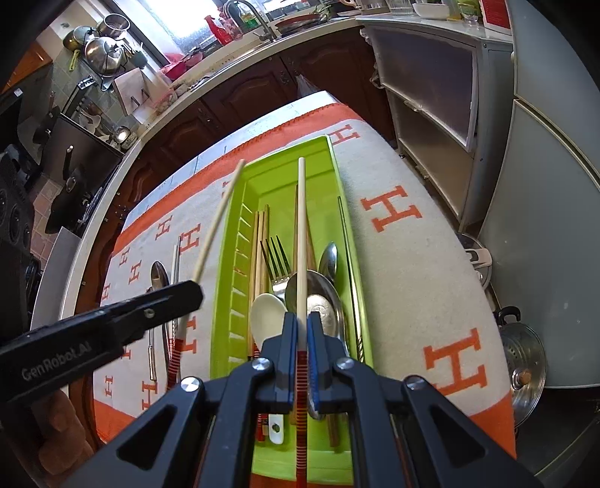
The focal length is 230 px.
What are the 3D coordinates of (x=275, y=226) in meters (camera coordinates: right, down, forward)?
(-0.027, -0.035, 0.247)

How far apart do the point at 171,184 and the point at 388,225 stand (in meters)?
0.508

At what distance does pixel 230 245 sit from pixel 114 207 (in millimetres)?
720

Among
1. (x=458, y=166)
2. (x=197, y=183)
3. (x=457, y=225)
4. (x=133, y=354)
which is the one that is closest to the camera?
(x=133, y=354)

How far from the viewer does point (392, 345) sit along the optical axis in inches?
5.87

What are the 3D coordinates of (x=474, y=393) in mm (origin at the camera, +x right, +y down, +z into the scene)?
(121, 94, 104)

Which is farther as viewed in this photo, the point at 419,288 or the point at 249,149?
the point at 249,149

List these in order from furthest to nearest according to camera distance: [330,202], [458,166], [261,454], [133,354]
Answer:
[458,166]
[133,354]
[330,202]
[261,454]

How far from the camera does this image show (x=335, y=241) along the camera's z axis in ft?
0.681

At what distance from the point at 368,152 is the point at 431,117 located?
512 millimetres

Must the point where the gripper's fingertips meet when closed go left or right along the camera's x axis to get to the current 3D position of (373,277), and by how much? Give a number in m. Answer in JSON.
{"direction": "right", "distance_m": 0.058}

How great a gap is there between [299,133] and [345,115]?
0.263 feet

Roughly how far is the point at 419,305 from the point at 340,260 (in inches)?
3.02

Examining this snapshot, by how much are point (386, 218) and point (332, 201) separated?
6.0 centimetres

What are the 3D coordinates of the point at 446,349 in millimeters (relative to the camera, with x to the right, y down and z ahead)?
(104, 65, 130)

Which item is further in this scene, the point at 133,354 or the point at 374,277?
the point at 133,354

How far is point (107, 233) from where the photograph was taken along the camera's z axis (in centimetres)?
54.6

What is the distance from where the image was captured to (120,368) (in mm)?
269

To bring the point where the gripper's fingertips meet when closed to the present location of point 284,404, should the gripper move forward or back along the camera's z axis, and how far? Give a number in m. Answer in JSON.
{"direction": "back", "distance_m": 0.064}

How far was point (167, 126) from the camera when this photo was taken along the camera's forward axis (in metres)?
0.764

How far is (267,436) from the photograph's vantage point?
147mm

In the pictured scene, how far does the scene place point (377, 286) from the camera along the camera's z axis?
0.574 feet

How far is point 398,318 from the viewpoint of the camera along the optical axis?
15.7 centimetres

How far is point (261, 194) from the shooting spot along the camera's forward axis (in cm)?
27.9

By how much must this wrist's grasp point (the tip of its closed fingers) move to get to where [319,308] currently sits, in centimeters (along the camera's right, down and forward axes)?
(1.3, 0.0, 3.8)

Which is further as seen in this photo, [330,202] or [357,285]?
[330,202]

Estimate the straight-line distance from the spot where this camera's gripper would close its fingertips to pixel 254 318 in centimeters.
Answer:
6.6
